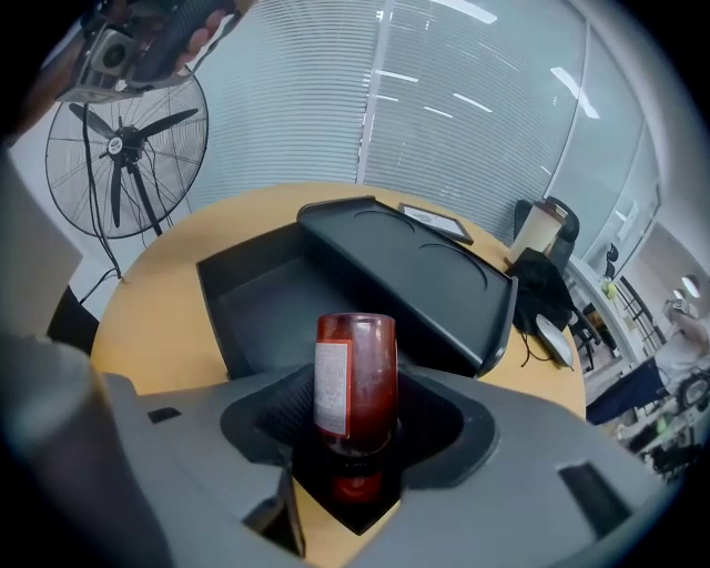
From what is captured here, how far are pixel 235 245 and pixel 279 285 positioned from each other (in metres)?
0.068

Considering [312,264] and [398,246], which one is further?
[312,264]

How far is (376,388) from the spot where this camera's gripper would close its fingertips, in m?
0.034

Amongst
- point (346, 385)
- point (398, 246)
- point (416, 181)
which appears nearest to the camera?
point (346, 385)

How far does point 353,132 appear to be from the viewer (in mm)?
572

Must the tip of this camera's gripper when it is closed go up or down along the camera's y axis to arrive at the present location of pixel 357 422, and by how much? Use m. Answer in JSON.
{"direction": "down", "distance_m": 0.020}

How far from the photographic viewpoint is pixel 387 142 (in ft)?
1.951

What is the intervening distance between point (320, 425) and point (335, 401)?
20mm

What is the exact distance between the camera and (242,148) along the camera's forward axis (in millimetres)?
575

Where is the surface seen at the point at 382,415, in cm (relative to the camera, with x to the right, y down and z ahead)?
(1.4, 7.2, 7.6)

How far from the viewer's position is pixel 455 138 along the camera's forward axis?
0.539 metres

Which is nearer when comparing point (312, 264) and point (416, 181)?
point (312, 264)

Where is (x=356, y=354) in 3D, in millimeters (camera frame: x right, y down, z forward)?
(0, 35, 77)

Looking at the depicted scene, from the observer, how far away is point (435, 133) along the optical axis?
1.775 feet

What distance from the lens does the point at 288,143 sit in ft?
1.937

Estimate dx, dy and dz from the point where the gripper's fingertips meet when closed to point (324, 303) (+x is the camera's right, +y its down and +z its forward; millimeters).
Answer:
(-28, -30, 77)

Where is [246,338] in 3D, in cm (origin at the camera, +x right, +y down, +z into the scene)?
(-10.7, 5.6, 14.3)

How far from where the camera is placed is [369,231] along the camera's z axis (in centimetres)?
19.1

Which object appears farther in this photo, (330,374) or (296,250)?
(296,250)

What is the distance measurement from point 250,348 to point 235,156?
3.129ft

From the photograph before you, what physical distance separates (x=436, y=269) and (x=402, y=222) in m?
0.098

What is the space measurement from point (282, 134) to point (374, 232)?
779mm

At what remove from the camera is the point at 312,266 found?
22.1 cm

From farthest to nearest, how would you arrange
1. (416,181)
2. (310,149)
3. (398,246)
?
1. (416,181)
2. (310,149)
3. (398,246)

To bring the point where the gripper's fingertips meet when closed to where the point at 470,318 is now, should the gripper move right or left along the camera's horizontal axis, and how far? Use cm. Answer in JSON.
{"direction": "right", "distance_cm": 9.7}

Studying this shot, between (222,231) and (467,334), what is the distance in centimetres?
42.4

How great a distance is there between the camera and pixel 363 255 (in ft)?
0.511
